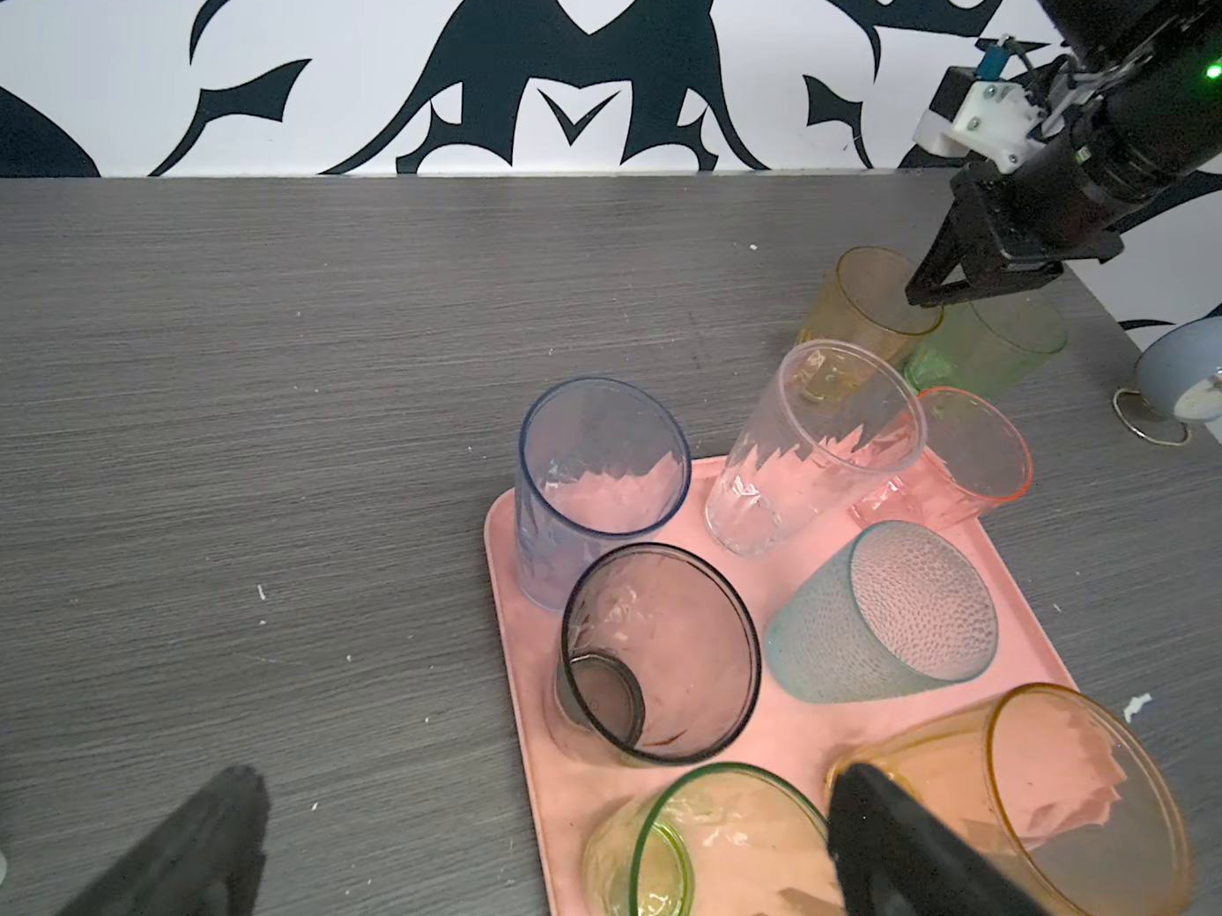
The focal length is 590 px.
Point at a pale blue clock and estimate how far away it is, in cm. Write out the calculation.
Pixel: (1207, 375)
Edges: (1170, 331), (1220, 415)
Size in pixels = √((1220 - 1170)² + (415 - 331)²) = 98 px
Real size ≈ 8.7 cm
Distance from the camera = focal length · real size / size in pixels = 590 · 8.7 / 98 = 52.4 cm
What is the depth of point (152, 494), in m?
0.383
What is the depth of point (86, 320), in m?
0.439
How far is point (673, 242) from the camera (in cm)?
58.4
